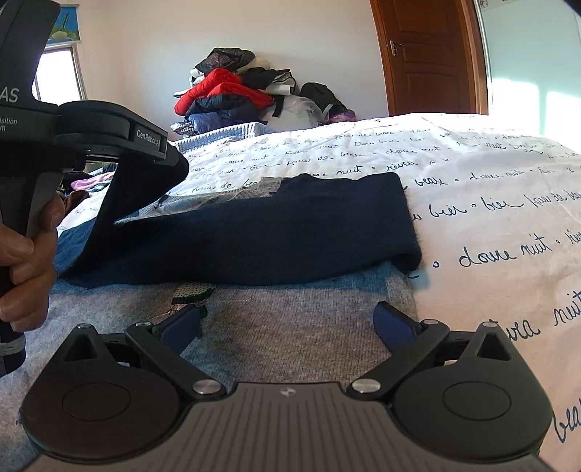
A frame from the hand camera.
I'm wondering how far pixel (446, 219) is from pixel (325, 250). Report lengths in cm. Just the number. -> 11.6
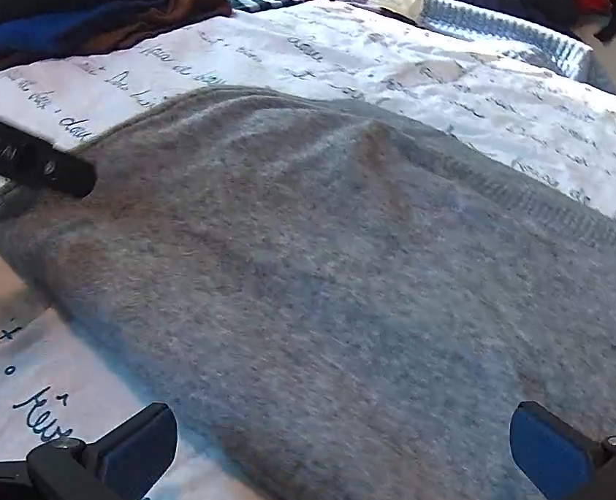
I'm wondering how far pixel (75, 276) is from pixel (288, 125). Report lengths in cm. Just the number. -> 14.3
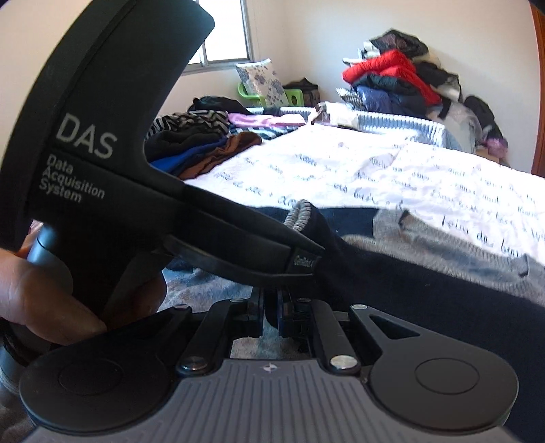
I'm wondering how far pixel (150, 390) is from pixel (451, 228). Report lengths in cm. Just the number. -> 29.9
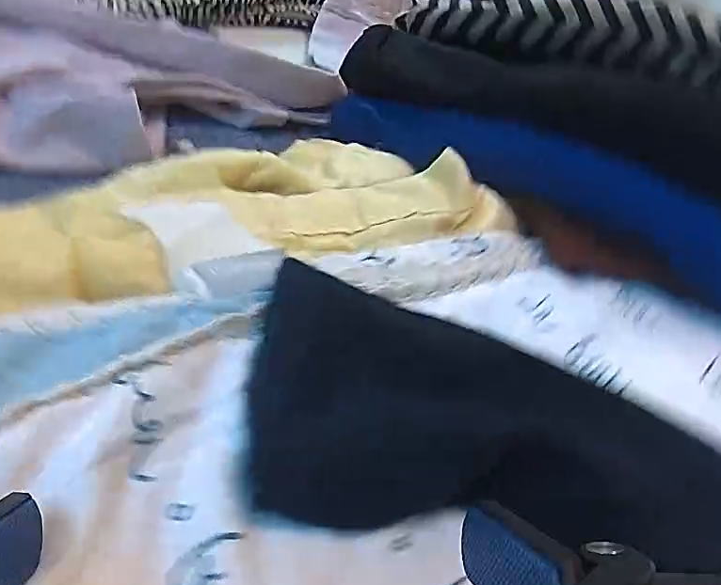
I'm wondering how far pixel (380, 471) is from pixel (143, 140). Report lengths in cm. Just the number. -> 20.9
